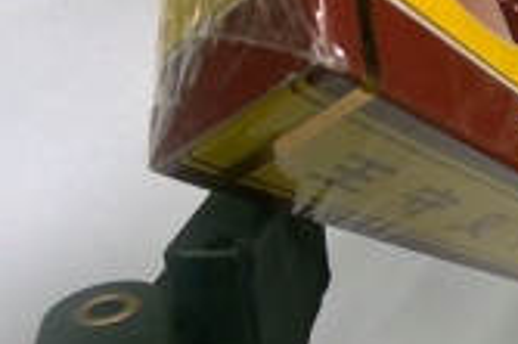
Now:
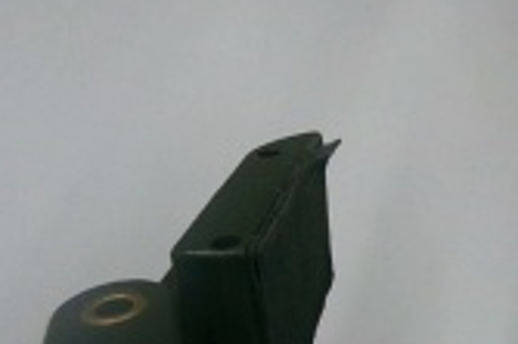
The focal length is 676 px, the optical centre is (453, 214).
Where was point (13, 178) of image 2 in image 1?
out of view
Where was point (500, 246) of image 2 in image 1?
out of view
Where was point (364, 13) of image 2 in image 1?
hidden
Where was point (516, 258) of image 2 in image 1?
out of view
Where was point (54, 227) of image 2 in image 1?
[13, 325]
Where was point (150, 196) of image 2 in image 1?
hidden
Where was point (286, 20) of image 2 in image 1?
hidden
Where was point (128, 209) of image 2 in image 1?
hidden
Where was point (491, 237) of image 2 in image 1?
out of view
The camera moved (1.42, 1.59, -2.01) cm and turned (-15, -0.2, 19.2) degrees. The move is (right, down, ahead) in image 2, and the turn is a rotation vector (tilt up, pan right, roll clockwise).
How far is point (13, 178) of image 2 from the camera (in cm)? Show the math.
Same point in image 1: out of view, so can't triangulate
Depth by eye ≈ 21.6 cm
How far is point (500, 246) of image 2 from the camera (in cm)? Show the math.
Same point in image 1: out of view, so can't triangulate
Depth by eye ≈ 23.8 cm
